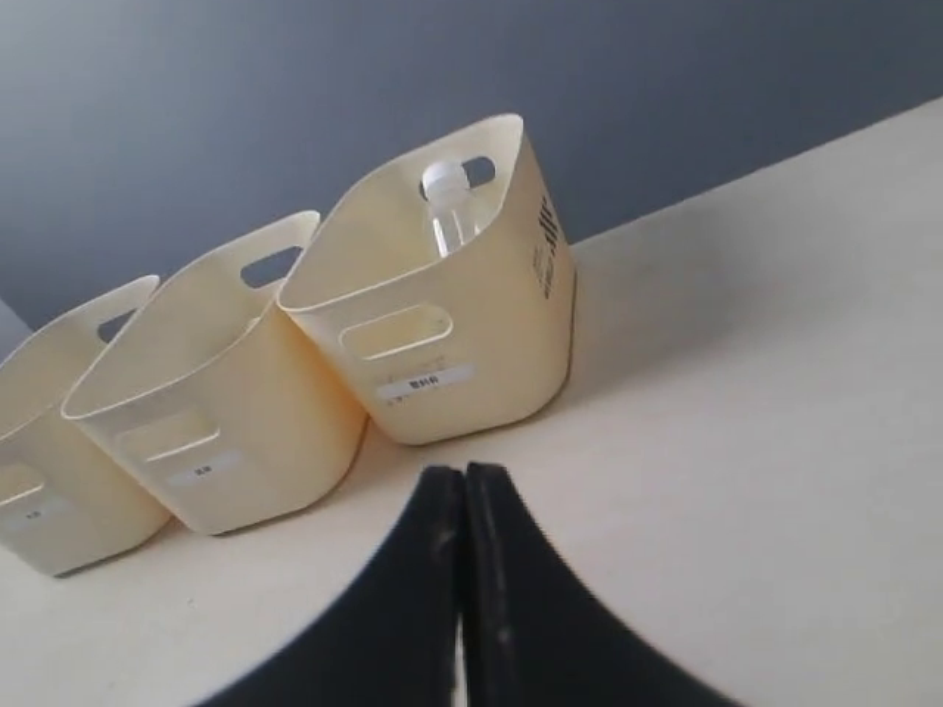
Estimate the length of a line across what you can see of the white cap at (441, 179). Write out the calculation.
True span: about 4.1 cm
Endpoints: (422, 183), (466, 174)
Span in pixels = sqrt((466 - 422)^2 + (183 - 174)^2) = 45 px
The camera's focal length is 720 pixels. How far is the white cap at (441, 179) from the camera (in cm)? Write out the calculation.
Distance from the camera = focal length * true span / span in pixels = 720 * 4.1 / 45 = 65.6 cm
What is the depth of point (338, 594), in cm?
46.3
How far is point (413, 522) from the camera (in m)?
0.095
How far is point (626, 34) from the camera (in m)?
0.877
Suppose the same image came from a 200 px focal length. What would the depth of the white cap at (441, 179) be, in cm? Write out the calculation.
Distance from the camera = focal length * true span / span in pixels = 200 * 4.1 / 45 = 18.2 cm
